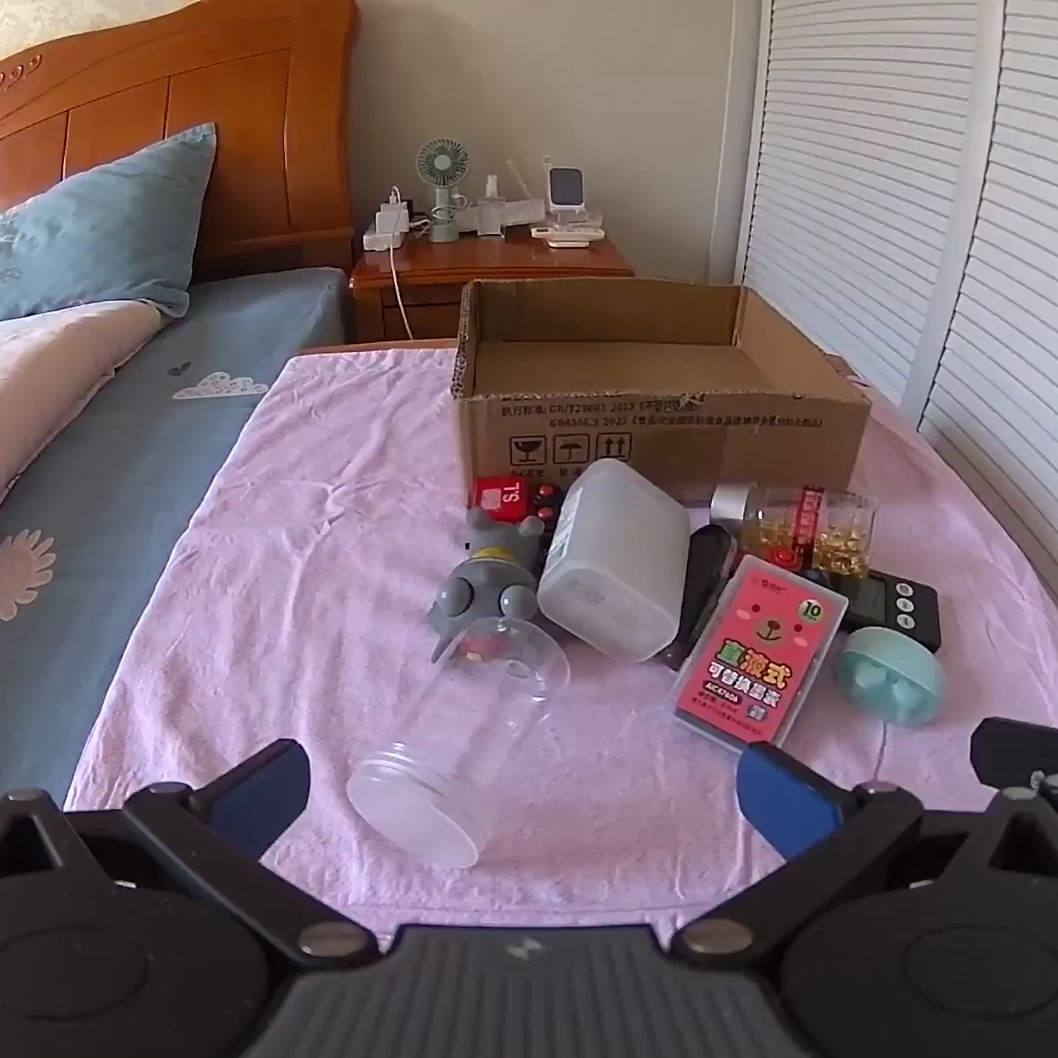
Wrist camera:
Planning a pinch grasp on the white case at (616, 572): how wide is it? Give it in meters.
about 0.064 m
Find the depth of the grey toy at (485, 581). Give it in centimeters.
about 28.9 cm
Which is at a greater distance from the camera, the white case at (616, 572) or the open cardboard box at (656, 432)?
the open cardboard box
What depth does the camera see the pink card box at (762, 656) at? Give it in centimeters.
about 27.4 cm
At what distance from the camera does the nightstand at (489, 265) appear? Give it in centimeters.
about 99.9 cm
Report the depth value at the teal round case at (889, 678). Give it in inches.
about 10.6 in
